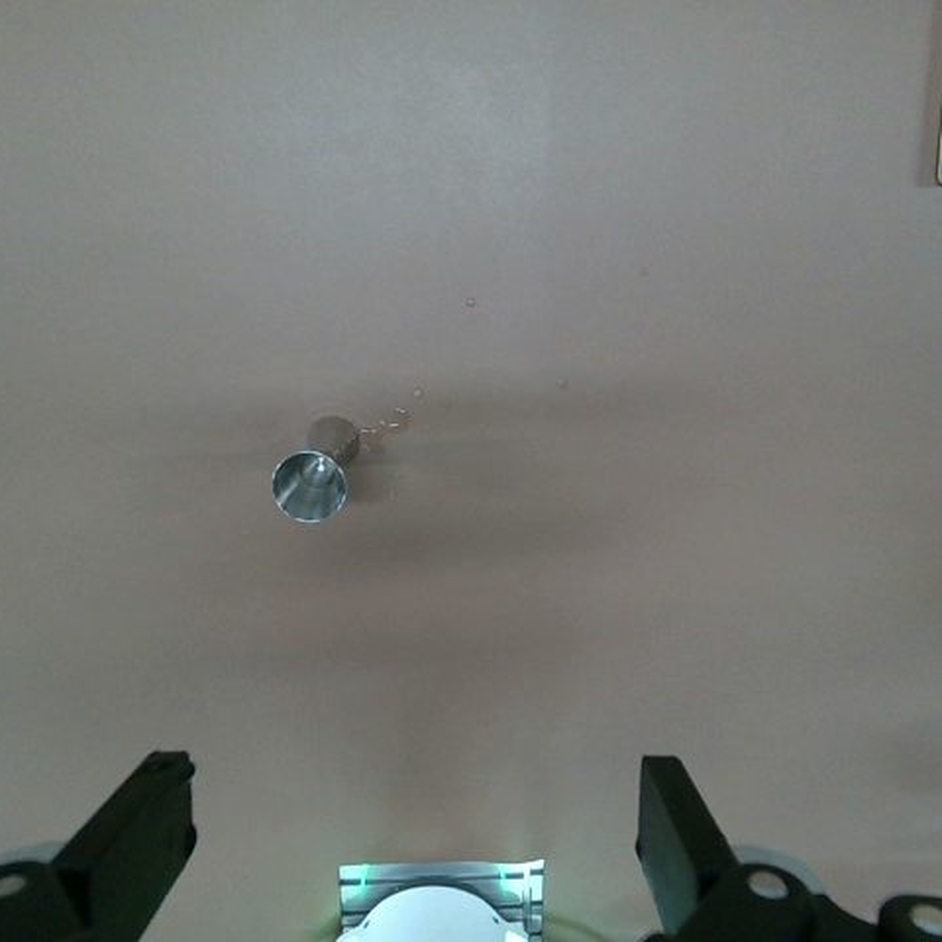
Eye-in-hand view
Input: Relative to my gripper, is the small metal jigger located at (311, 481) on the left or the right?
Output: left
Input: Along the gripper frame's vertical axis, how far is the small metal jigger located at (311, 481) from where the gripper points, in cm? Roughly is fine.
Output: 3 cm up
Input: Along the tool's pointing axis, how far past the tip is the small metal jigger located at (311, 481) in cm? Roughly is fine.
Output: roughly 33 cm
